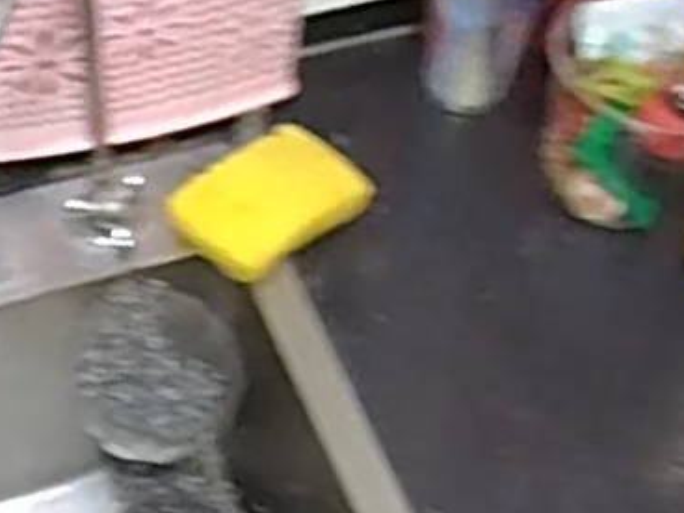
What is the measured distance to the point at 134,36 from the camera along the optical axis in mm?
688

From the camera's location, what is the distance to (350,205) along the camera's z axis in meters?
0.741

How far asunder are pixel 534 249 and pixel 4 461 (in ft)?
1.170

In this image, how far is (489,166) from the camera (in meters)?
0.832

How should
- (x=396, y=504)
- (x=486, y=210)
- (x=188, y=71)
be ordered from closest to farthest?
(x=396, y=504) → (x=188, y=71) → (x=486, y=210)

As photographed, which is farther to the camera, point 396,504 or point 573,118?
point 573,118

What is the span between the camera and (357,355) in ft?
2.847

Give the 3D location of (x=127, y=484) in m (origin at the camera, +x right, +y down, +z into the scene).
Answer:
(-0.138, 0.146, 0.848)

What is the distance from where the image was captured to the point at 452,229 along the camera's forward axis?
0.844 meters

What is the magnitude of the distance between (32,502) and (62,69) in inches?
11.76

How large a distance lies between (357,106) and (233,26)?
15.0 centimetres

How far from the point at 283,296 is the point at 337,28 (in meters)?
0.197

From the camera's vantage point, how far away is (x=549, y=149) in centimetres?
79.2

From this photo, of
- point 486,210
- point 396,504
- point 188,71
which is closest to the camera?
point 396,504

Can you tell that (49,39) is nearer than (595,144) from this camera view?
Yes

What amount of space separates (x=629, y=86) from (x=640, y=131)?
0.088ft

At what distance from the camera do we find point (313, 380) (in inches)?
27.29

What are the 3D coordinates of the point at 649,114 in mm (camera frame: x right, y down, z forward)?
(169, -78, 737)

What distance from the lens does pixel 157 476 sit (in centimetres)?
84.3

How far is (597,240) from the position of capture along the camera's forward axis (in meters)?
0.784

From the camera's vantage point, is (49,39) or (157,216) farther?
(157,216)

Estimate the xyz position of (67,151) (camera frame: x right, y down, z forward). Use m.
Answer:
(-0.151, -0.058, 0.721)

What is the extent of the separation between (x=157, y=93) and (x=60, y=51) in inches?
2.93
